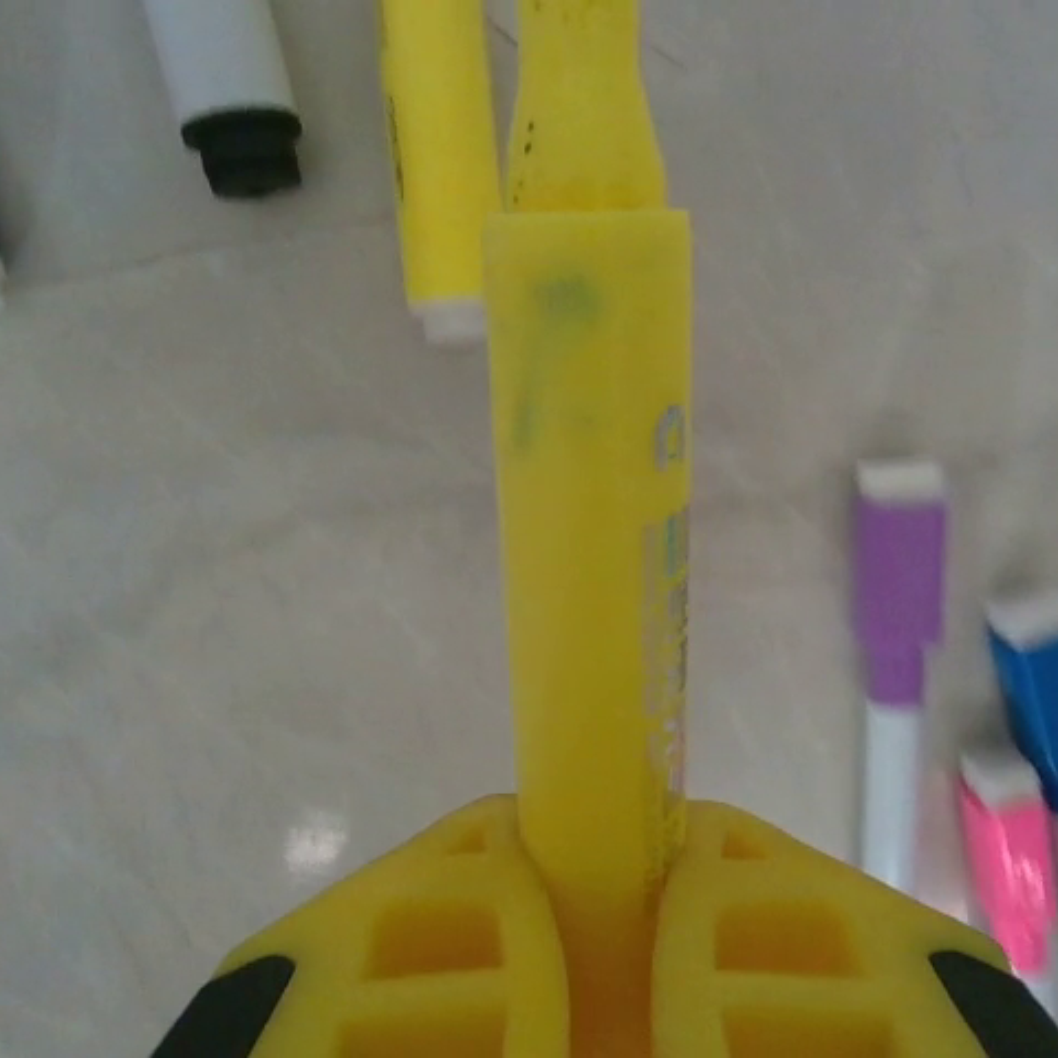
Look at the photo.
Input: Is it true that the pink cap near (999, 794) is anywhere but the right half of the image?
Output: No.
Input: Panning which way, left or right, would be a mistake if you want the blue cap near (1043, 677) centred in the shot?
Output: Left.
